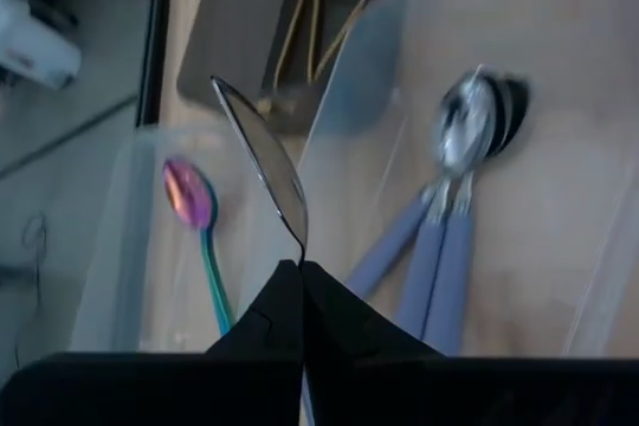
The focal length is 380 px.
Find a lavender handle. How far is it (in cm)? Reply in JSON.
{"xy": [445, 323], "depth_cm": 20.6}
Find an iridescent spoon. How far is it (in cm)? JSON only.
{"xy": [189, 189], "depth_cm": 31.9}
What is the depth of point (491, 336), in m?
0.200
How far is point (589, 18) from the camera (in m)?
0.210
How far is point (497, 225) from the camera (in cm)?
21.1
